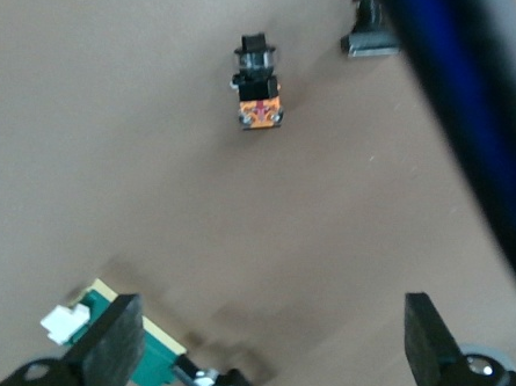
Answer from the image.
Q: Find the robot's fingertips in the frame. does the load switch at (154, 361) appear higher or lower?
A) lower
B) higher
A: A
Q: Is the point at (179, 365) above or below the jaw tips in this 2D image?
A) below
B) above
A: A
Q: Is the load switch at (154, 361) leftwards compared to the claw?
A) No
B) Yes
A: B
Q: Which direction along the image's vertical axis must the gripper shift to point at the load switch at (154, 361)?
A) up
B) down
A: B
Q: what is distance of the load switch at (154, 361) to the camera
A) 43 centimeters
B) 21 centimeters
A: A
